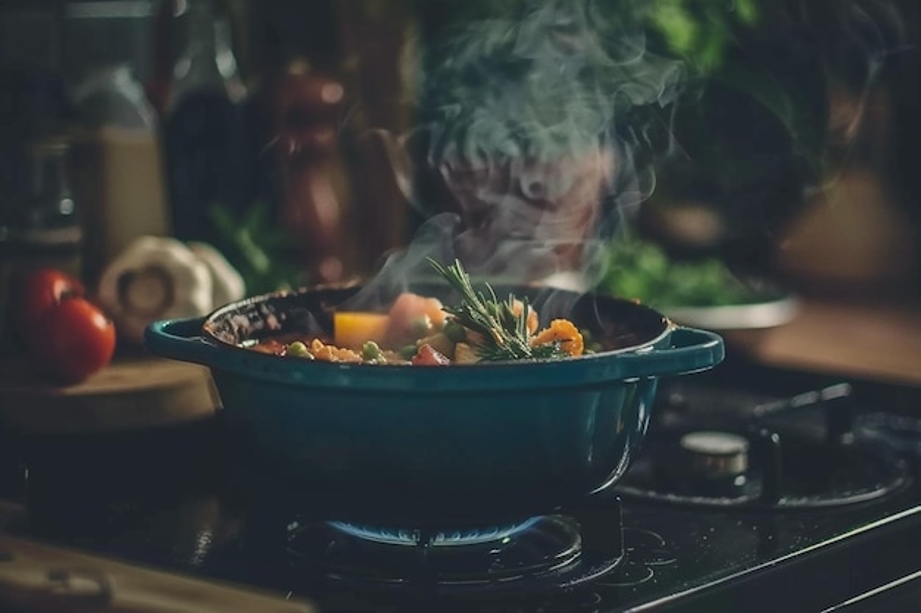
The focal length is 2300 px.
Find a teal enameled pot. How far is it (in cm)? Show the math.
Pixel: (437, 409)
Endpoints: (146, 343), (720, 360)
Apparent size = √((720 - 146)² + (360 - 343)²) = 574 px
Real size ≈ 31.5 cm
Depth = focal length · real size / apparent size = 2300 · 31.5 / 574 = 126.2 cm
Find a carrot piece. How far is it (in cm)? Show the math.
Pixel: (561, 337)
Endpoints: (539, 332), (584, 341)
Apparent size = √((584 - 539)² + (341 - 332)²) = 46 px
Real size ≈ 2.7 cm
Depth = focal length · real size / apparent size = 2300 · 2.7 / 46 = 135.0 cm
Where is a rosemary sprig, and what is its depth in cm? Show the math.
Pixel: (492, 319)
Endpoints: (430, 262), (537, 357)
Apparent size = √((537 - 430)² + (357 - 262)²) = 143 px
Real size ≈ 8.6 cm
Depth = focal length · real size / apparent size = 2300 · 8.6 / 143 = 138.3 cm
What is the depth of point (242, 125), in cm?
194.6
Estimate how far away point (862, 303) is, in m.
2.660
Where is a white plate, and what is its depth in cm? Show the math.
Pixel: (736, 315)
Endpoints: (665, 315), (796, 310)
Apparent size = √((796 - 665)² + (315 - 310)²) = 131 px
Real size ≈ 11.5 cm
Depth = focal length · real size / apparent size = 2300 · 11.5 / 131 = 201.9 cm
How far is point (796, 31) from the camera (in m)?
2.364
